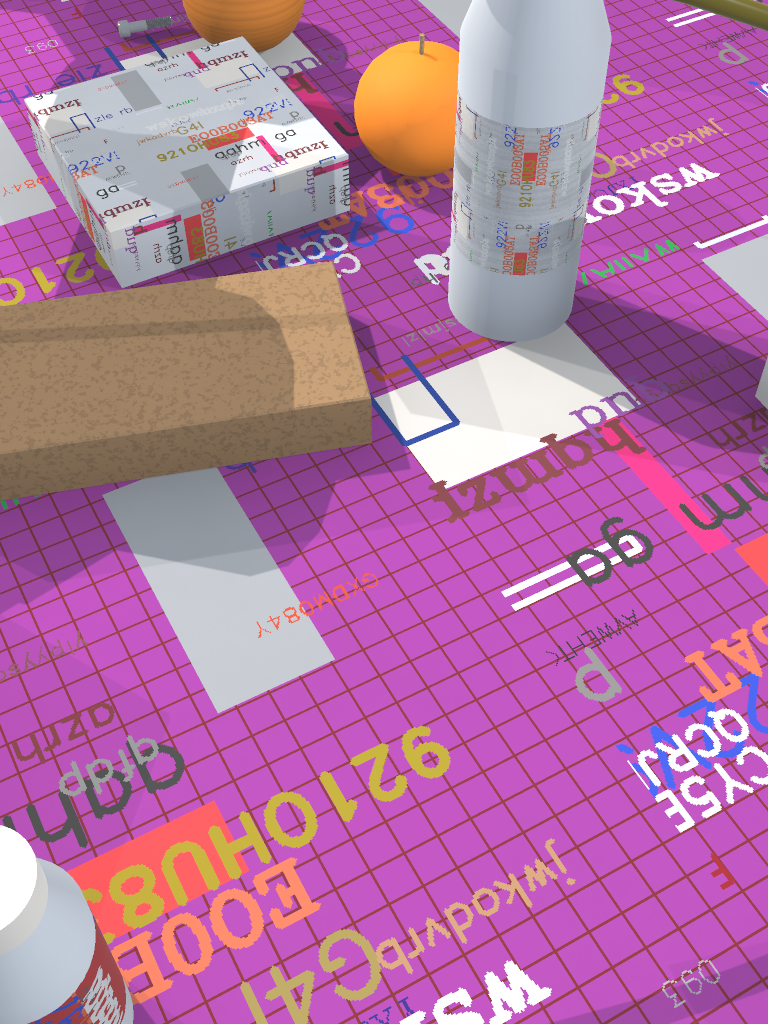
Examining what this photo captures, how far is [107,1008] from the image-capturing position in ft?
1.193

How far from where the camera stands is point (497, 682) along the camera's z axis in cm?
47.3

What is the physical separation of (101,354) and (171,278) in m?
0.091

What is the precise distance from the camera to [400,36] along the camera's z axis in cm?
75.7

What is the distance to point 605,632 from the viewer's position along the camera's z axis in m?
0.487

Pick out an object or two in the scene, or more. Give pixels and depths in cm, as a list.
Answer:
- bolt (142,25): 75.5 cm

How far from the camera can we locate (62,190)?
658 mm

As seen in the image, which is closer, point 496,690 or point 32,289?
point 496,690

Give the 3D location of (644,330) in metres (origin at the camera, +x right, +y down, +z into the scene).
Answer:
(0.123, -0.085, 0.594)

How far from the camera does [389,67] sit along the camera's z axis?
62.8 centimetres

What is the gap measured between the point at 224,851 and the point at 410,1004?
0.266 feet

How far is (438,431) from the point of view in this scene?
0.554 meters

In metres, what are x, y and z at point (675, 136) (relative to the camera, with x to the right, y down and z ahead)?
(0.160, -0.206, 0.692)

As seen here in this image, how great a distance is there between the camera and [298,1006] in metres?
0.398

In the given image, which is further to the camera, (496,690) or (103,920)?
(496,690)

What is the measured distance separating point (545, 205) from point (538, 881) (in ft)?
0.901

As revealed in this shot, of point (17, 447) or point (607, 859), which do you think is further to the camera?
point (17, 447)

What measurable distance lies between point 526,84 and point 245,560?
0.709 feet
